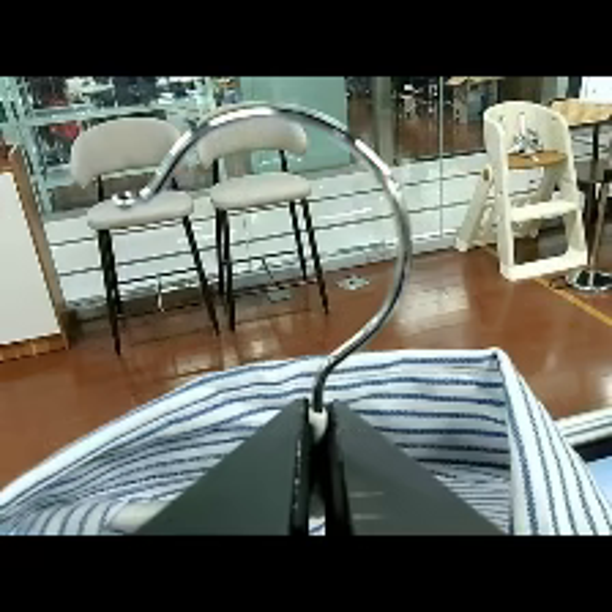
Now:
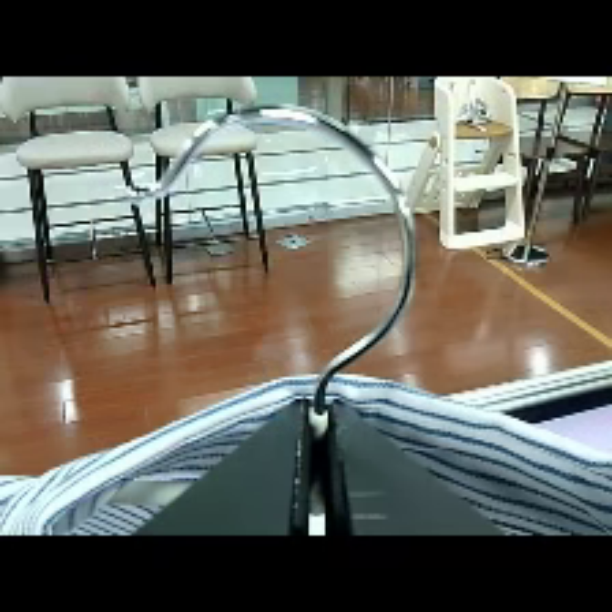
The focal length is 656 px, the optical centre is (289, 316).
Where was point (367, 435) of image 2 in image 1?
on the gripper
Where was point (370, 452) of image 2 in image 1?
on the gripper
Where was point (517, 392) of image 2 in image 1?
[587, 421]
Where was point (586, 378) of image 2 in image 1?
out of view
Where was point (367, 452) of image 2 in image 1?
on the gripper
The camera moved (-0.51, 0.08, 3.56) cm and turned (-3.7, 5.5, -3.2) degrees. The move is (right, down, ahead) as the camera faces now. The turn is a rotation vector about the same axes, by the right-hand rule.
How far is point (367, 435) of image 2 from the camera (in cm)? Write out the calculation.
Same point in image 1: it moves with the camera, so can't triangulate
Depth ≈ 12.3 cm
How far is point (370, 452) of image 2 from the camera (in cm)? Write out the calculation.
Same point in image 1: it moves with the camera, so can't triangulate
Depth ≈ 11.4 cm
